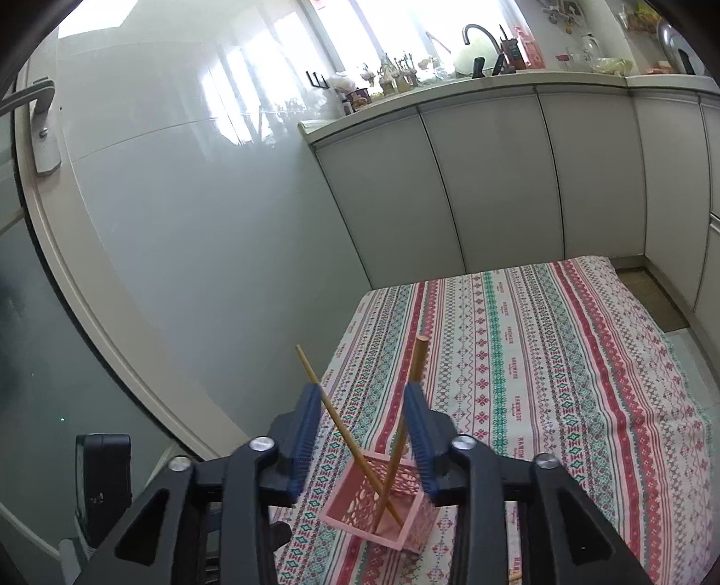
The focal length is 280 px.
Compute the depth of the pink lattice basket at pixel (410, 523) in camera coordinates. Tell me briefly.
I'd say 15.6cm.
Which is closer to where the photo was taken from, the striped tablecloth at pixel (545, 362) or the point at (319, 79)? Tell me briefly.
The striped tablecloth at pixel (545, 362) is closer to the camera.
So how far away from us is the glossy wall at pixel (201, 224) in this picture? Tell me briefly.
51.4cm.
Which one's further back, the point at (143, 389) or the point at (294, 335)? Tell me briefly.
Looks like the point at (294, 335).
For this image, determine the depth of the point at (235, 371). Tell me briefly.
The camera is 54.1cm from the point at (235, 371).
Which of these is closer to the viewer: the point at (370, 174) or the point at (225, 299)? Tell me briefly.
The point at (225, 299), by the look of it.
